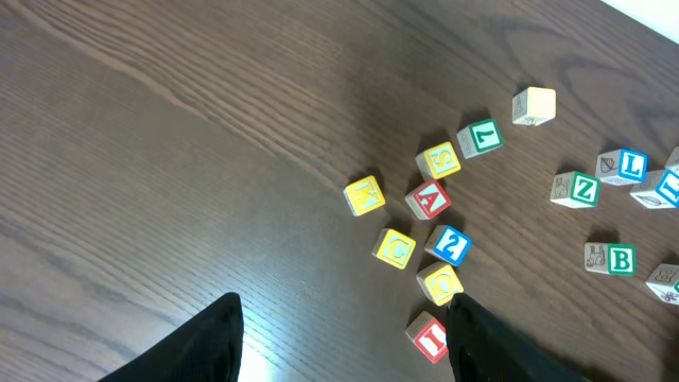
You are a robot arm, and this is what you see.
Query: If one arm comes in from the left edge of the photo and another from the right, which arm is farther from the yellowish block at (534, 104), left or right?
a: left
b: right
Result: a
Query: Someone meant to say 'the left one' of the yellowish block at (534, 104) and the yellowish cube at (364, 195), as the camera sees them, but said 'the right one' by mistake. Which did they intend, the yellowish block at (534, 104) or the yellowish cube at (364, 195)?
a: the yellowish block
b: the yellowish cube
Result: b
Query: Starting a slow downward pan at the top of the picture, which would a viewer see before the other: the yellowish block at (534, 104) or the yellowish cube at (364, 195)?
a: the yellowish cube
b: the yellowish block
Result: b
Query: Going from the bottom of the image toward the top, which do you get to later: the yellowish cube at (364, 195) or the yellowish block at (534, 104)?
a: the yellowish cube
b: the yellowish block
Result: b
